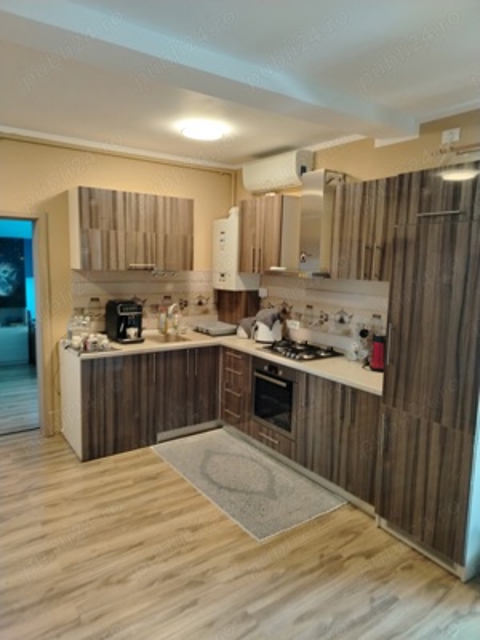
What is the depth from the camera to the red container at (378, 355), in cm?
326.7
